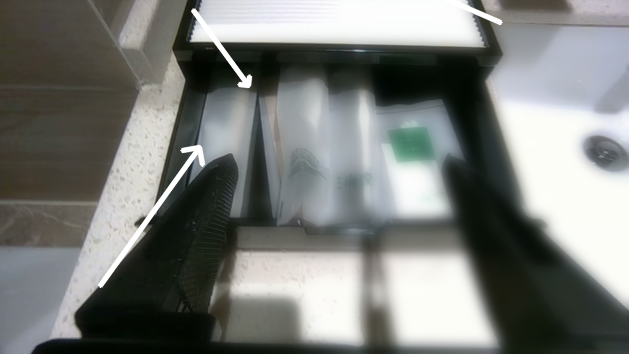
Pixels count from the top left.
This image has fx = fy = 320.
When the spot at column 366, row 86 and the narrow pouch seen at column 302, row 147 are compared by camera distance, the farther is the spot at column 366, row 86.
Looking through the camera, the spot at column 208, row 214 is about 4 in away.
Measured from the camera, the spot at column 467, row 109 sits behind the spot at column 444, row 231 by 2 in.
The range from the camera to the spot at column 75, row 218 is 19 in.
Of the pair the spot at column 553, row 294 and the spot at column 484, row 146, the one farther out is the spot at column 484, row 146.
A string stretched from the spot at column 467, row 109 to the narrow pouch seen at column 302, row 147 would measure 5 in.
